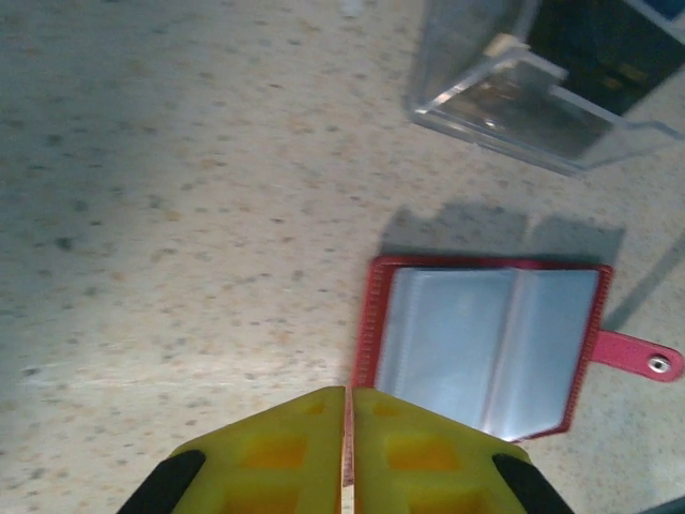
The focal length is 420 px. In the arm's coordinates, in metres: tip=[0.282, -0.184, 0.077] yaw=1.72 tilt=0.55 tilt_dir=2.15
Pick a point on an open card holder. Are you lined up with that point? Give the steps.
Open card holder: pixel (488, 348)
Where the gripper would land: (259, 310)
Error right in the image ~ 0.105 m
Error up in the image ~ -0.035 m
Image right, in the arm's axes = (cos(yaw), sin(yaw)) = (cos(1.72), sin(1.72)) = (-0.149, 0.989)
Image up, in the arm's axes = (-sin(yaw), cos(yaw)) = (-0.989, -0.149)
Move = error right * image right + error up * image up = 0.105 * (-0.149, 0.989) + (-0.035) * (-0.989, -0.149) = (0.019, 0.109) m
Target = tip + move = (0.282, -0.184) + (0.019, 0.109) = (0.301, -0.075) m
Distance to move = sqrt(0.019**2 + 0.109**2) = 0.111 m
Lined up (within 0.02 m)? 0.111 >= 0.02, so no
